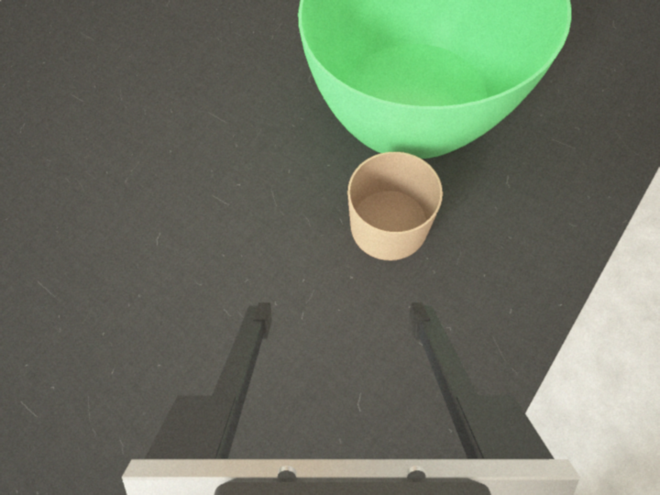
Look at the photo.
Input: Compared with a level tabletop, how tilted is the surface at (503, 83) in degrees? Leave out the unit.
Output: 67
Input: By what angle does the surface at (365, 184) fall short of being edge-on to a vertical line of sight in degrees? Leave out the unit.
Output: 0
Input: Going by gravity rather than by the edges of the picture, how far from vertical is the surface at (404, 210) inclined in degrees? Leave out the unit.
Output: 90
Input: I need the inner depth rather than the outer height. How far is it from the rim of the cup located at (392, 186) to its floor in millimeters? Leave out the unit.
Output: 68
